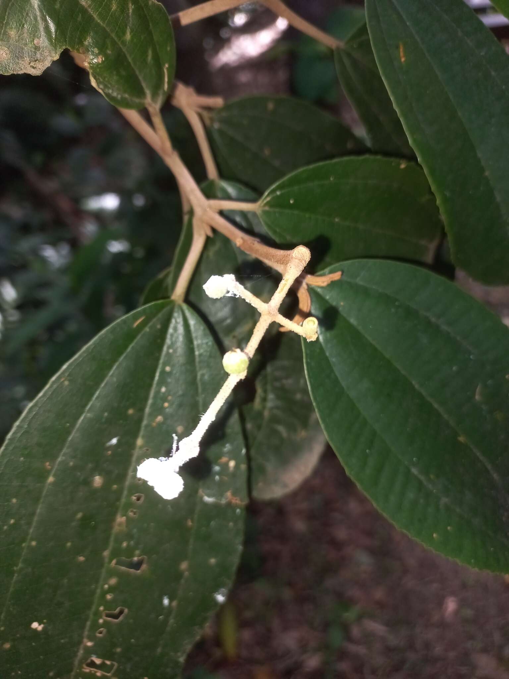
which of the brown stem @ (196, 127) and the branch fork @ (233, 365) does the camera see from farther away
The brown stem
Can you tell how far the point at (438, 36) is from the camera? A rough figure will do.
15 cm
does the point at (450, 96) sit closer to the lens than the point at (286, 350) does
(yes/no)
Yes
Give me the direct distance from the point at (286, 350) to the branch fork @ (233, 365). A rough figure will do.
7 cm
Give me the depth of the green leaf @ (268, 369). A rough figure will do.
20 cm
What's the camera's distance to the point at (127, 81)? A rough figure will do.
15 cm
Please estimate how far the brown stem @ (196, 127) lies from the green leaf @ (268, 369). A rough figure will do.
7 cm
